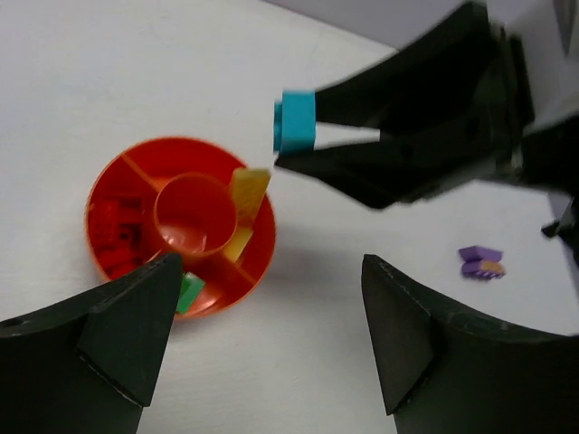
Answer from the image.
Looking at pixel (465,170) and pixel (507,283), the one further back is pixel (507,283).
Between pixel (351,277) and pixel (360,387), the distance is 13 centimetres.
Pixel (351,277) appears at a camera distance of 45 centimetres.
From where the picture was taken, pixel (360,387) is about 41 centimetres away.
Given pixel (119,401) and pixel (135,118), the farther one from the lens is pixel (135,118).
